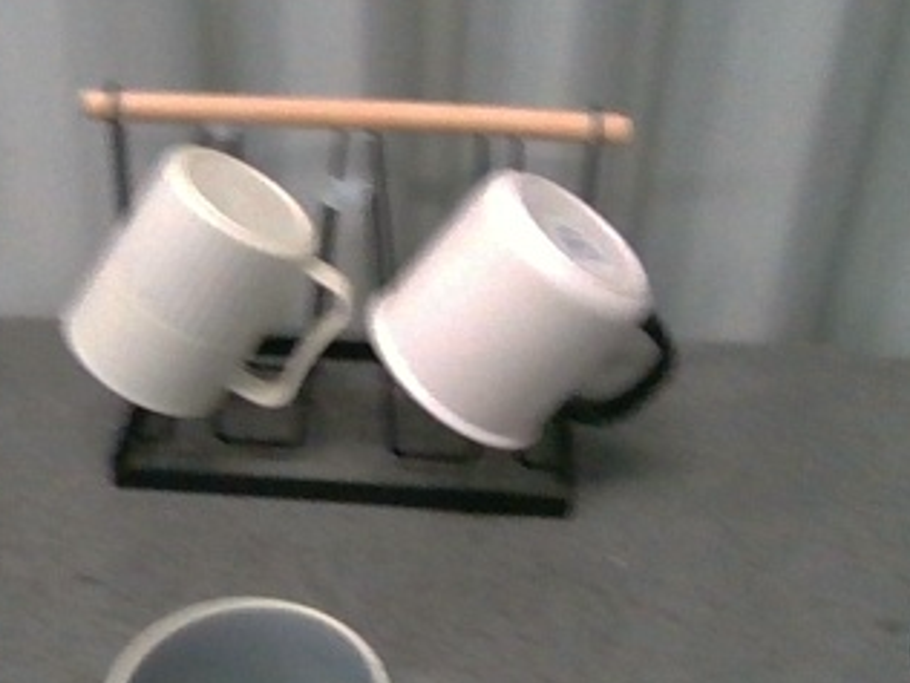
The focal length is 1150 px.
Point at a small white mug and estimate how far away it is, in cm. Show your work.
Location: (519, 309)
Edge pixels: (438, 417), (617, 237)
Size in the image = sqrt((617 - 438)^2 + (417 - 237)^2) = 254 px
Real size ≈ 10.9 cm
Distance from the camera = focal length * real size / size in the image = 1150 * 10.9 / 254 = 49.4 cm
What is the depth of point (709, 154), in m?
0.656
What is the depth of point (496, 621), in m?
0.488
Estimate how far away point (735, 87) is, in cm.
63.2
